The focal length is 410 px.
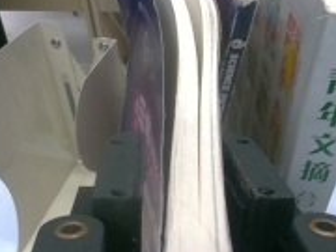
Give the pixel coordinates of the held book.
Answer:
(193,239)

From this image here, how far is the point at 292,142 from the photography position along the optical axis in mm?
134

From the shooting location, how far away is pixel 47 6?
1.694 meters

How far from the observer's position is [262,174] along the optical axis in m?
0.081

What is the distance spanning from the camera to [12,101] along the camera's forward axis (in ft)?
1.105

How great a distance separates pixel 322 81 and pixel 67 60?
0.299m

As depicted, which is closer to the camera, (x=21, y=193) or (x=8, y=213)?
(x=21, y=193)

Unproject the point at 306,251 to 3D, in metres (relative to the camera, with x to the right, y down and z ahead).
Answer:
(0.022, 0.020, 0.064)

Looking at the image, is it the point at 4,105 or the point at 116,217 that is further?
the point at 4,105

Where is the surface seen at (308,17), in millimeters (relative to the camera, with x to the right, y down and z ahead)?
(41, -31, 122)

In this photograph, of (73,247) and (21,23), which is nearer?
(73,247)

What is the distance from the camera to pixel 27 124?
0.361 metres

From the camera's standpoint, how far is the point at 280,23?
6.36 inches

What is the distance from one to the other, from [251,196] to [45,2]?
1778 mm

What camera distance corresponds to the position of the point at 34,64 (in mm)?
360

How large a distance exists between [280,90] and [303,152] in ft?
0.126

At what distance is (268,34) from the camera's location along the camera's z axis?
183mm

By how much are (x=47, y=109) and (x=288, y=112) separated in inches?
11.62
